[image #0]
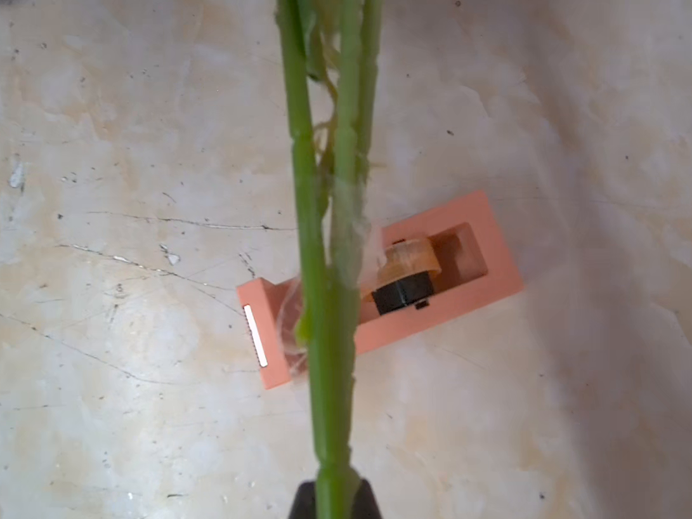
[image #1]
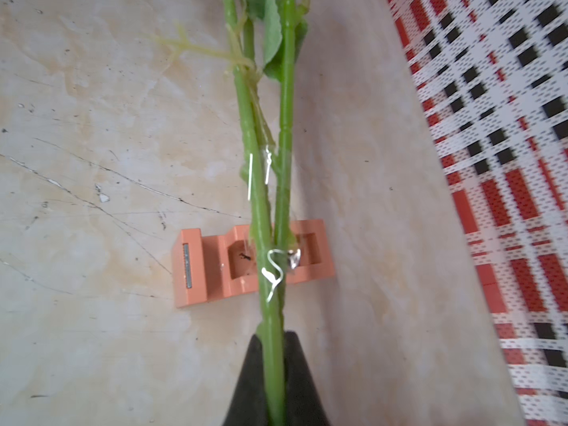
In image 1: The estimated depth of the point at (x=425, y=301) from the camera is 33.9 centimetres.
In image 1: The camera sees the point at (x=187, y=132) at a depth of 25.7 centimetres.
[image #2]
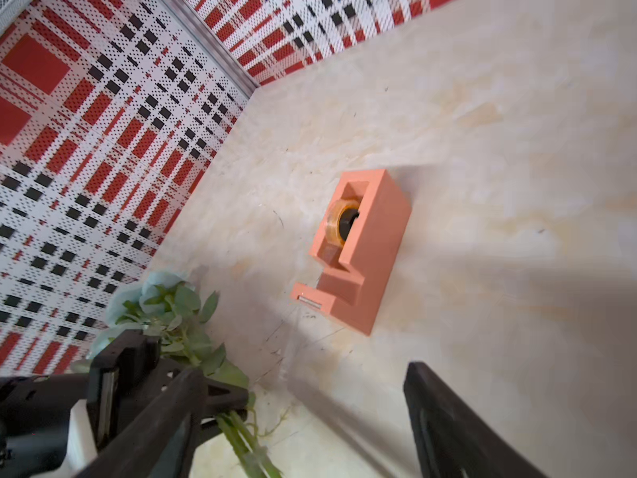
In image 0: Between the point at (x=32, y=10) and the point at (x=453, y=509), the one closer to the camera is the point at (x=453, y=509).
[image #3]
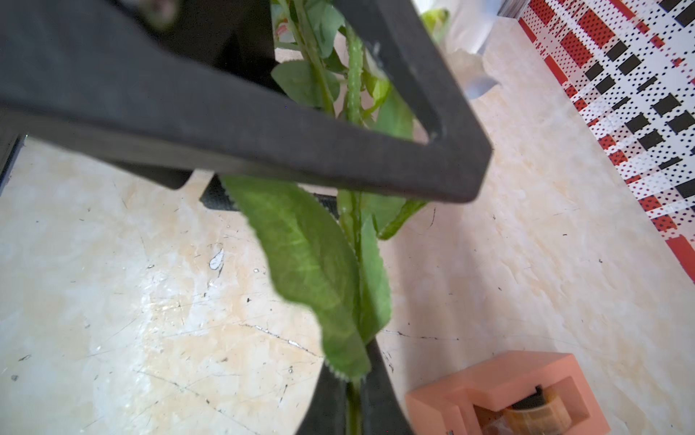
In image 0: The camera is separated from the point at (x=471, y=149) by 25.1 centimetres.
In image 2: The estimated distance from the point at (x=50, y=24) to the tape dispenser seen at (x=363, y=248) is 72.2 centimetres.
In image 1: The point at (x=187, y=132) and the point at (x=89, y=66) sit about 10.0 centimetres from each other.
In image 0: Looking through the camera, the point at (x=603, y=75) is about 25.4 centimetres away.
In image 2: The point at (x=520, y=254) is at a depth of 18.6 centimetres.
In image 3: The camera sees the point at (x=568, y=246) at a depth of 29.3 centimetres.
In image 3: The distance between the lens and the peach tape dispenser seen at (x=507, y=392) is 15.7 centimetres.
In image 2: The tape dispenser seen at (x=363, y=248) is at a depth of 20.2 centimetres.
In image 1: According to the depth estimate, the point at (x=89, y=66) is 23.2 centimetres from the camera.
